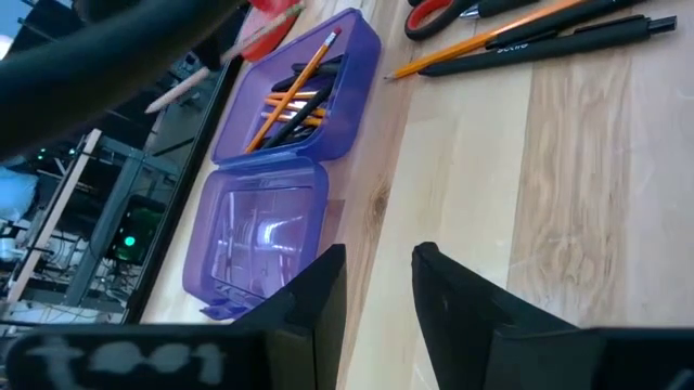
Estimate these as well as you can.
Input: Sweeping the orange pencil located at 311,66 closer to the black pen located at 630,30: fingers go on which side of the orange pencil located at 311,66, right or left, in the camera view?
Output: left
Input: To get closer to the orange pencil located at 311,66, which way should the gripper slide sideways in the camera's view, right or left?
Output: left
